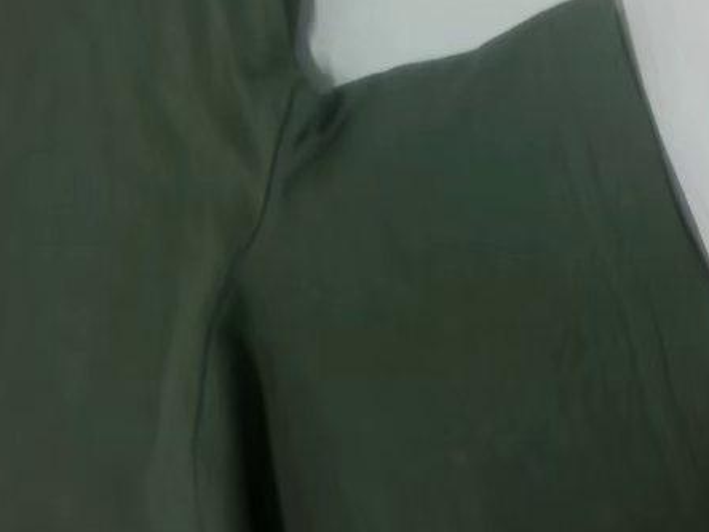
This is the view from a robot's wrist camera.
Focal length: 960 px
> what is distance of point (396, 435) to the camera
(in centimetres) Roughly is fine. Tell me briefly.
The range from the camera to point (396, 435) is 24 cm.
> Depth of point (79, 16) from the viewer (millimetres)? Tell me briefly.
From the viewpoint of this photo, point (79, 16) is 338 mm away.
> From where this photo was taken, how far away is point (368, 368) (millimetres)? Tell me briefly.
Along the camera's viewing axis, point (368, 368) is 248 mm out.
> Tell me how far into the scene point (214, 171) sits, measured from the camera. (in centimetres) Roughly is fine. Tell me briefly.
The range from the camera to point (214, 171) is 29 cm.
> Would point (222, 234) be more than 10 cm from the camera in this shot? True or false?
True.
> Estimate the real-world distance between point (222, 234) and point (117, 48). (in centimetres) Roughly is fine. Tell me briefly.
The actual distance between point (222, 234) and point (117, 48) is close to 9 cm.
